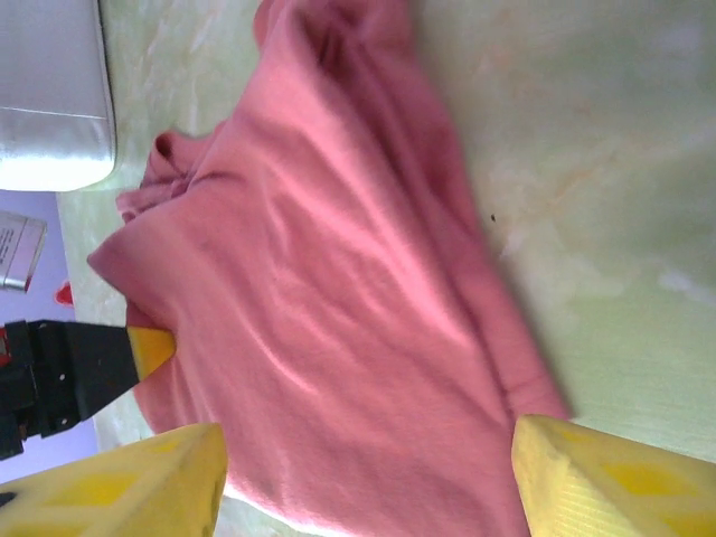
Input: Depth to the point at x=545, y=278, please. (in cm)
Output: 14.2 cm.
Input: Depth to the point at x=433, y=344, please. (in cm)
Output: 16.5 cm.
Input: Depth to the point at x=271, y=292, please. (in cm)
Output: 23.2 cm.
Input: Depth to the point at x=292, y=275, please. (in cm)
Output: 21.4 cm.
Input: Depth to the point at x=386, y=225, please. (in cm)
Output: 16.1 cm.
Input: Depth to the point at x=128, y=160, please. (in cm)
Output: 37.4 cm.
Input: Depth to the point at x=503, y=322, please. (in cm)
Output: 15.0 cm.
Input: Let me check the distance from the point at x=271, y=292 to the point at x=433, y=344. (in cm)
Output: 10.2 cm.
